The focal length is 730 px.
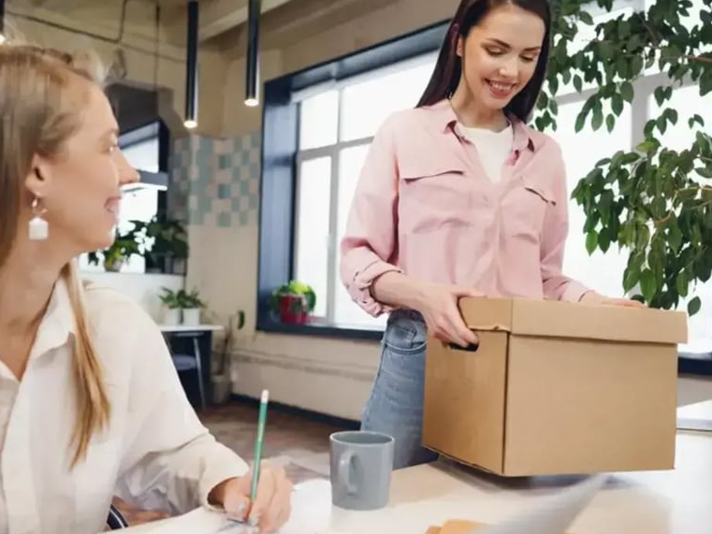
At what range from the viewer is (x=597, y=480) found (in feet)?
1.93

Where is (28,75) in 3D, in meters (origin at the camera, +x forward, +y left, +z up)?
(0.87, 0.39, 0.23)

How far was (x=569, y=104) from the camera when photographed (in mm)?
3647

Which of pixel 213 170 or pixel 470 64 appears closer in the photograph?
pixel 470 64

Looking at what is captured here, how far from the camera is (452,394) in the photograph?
106 cm

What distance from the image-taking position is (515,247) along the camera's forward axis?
4.10 feet

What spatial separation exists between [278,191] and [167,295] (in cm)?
113

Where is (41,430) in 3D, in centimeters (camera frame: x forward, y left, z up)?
(88, 38, -20)

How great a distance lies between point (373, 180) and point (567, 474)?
0.58 meters

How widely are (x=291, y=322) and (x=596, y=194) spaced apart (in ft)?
11.0

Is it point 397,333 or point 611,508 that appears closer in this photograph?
point 611,508

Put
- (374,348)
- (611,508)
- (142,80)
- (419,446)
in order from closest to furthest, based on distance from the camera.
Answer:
(611,508) < (419,446) < (374,348) < (142,80)

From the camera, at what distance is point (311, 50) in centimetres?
504

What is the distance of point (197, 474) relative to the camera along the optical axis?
95cm

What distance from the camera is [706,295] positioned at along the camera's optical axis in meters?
2.86

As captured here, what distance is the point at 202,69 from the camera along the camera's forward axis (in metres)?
5.64

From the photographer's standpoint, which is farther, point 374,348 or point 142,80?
point 142,80

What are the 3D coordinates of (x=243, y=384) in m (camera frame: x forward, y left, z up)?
(5.44, 0.84, -0.88)

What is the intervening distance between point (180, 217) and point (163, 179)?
0.48 metres

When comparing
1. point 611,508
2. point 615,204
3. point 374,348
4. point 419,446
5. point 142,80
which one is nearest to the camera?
point 611,508

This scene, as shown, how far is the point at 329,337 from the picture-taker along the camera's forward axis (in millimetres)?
4723

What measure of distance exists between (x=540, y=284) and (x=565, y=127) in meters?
2.56

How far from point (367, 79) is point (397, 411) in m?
3.96
